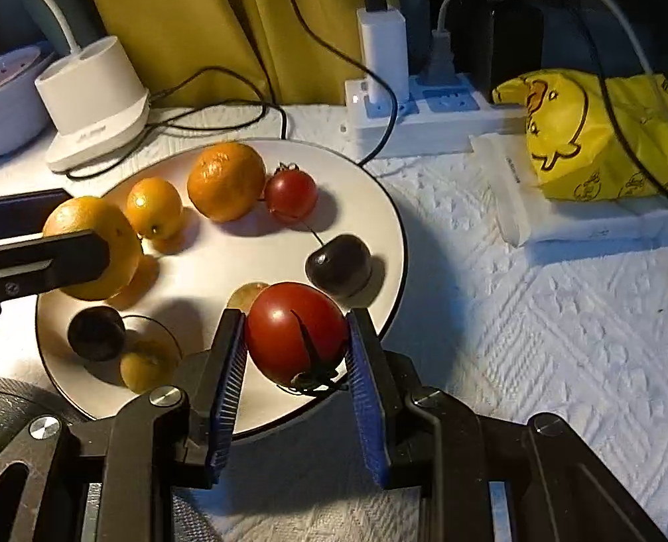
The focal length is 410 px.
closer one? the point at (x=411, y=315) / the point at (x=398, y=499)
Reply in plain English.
The point at (x=398, y=499) is closer.
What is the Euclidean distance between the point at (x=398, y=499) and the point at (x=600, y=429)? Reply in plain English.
Around 3.4 inches, point to point.
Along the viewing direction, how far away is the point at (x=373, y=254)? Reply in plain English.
Approximately 7.2 inches.
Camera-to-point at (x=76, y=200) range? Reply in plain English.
The camera is 5.4 inches from the point at (x=76, y=200).
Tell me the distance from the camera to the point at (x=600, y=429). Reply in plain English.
Close to 5.2 inches.
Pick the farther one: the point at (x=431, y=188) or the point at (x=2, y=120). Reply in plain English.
The point at (x=2, y=120) is deeper.
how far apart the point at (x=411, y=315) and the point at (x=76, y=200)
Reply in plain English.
About 5.9 inches apart.
